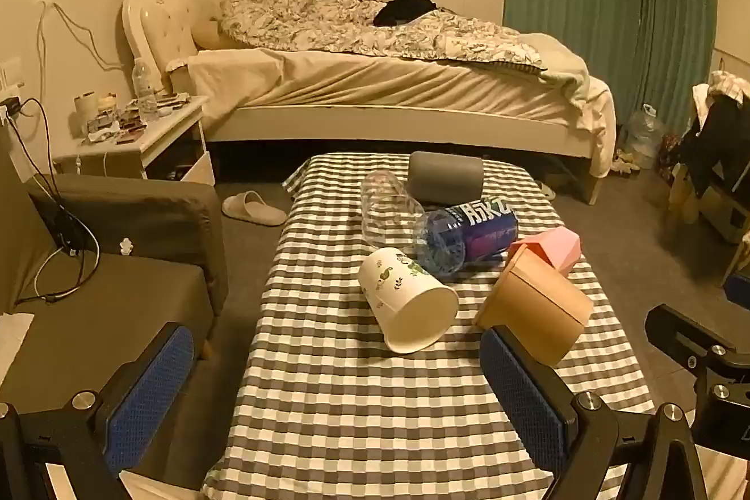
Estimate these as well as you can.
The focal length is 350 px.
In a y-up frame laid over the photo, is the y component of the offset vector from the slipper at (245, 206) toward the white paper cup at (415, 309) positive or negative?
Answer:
negative
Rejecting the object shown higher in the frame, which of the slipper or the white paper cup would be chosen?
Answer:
the white paper cup
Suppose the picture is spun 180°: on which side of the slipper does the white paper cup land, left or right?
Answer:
left
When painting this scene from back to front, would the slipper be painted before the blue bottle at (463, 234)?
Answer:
yes
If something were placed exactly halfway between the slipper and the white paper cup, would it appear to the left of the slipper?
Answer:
no
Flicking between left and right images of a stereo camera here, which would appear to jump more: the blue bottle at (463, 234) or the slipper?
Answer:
the blue bottle
